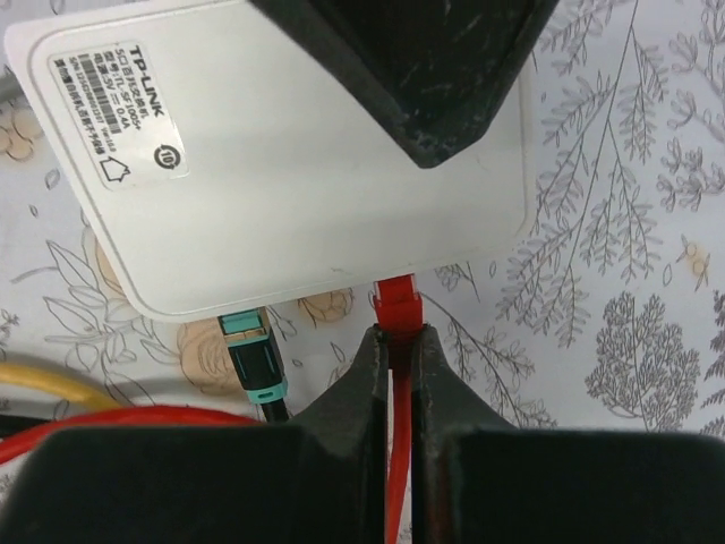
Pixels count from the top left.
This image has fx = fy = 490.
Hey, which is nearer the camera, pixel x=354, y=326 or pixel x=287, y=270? pixel x=287, y=270
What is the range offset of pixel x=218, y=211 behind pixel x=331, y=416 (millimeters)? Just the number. 31
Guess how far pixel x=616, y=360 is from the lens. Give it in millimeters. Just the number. 200
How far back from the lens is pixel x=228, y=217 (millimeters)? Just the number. 114
